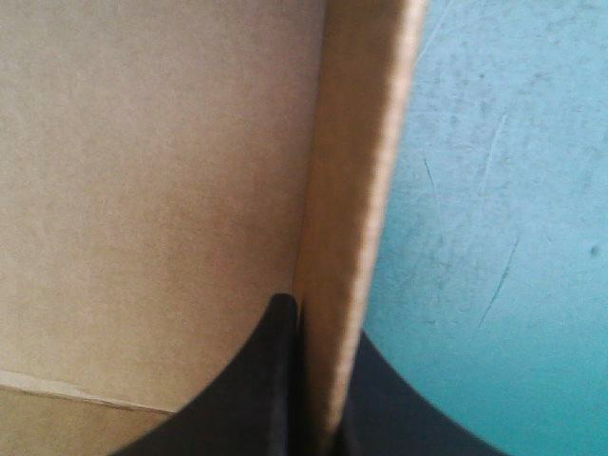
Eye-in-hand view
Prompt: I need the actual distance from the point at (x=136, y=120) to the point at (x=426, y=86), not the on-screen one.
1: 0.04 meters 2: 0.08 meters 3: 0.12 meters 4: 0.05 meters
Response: 3

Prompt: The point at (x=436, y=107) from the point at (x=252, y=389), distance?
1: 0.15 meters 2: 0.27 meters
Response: 1

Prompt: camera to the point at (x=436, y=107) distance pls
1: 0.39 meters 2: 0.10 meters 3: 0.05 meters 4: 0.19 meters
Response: 4

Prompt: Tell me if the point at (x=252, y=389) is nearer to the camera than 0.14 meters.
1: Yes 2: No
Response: 1

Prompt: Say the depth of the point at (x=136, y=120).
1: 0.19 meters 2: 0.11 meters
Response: 1

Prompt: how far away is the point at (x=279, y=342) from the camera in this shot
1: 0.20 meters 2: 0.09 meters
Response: 2

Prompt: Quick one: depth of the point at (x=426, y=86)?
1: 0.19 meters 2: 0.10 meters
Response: 1

